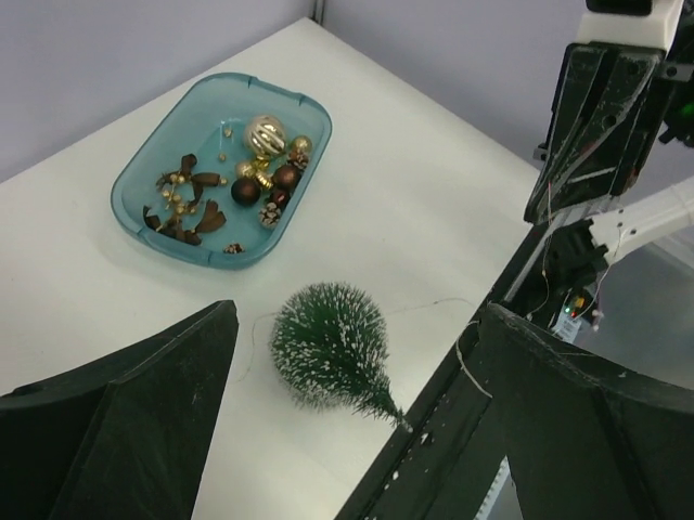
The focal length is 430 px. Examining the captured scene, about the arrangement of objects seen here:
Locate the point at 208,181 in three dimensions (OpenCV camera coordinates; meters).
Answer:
(-0.240, -0.132, 0.706)

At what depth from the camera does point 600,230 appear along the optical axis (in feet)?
1.982

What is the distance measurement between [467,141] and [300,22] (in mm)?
492

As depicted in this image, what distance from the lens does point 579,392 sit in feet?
0.262

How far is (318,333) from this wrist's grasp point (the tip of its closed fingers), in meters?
0.133

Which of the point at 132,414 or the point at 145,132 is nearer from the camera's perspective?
the point at 132,414

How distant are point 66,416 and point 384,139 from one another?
2.750 ft

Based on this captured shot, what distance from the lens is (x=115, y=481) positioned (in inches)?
3.03

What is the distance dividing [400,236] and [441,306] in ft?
0.461

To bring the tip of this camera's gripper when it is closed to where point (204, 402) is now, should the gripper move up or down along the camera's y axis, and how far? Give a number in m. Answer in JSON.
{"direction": "down", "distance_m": 0.021}

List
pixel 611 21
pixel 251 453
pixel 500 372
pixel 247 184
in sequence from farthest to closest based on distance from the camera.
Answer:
pixel 247 184, pixel 251 453, pixel 611 21, pixel 500 372

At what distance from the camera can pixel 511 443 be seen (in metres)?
0.117

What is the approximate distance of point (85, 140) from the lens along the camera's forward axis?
72.5cm

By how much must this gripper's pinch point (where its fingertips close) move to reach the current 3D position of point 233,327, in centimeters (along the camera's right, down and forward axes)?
(-4.3, 0.4, -0.1)

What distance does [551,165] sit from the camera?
291 mm

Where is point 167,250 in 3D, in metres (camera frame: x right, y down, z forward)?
(-0.252, -0.014, 0.575)

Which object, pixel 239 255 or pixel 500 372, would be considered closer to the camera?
pixel 500 372

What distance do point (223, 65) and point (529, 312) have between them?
0.769 meters

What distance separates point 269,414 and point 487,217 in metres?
0.521

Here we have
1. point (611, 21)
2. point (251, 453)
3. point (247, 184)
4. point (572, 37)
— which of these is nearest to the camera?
point (611, 21)

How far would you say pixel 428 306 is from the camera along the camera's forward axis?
68.4 cm

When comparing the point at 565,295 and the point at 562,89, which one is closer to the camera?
the point at 562,89

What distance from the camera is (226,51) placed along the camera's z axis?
881 millimetres

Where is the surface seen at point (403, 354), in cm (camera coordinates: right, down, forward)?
(7.7, 14.2, 63.7)

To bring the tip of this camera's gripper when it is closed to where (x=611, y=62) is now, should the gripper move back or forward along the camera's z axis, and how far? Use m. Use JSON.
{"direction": "forward", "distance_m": 0.131}

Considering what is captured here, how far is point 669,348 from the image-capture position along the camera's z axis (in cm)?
72.5

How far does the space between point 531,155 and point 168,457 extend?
985 millimetres
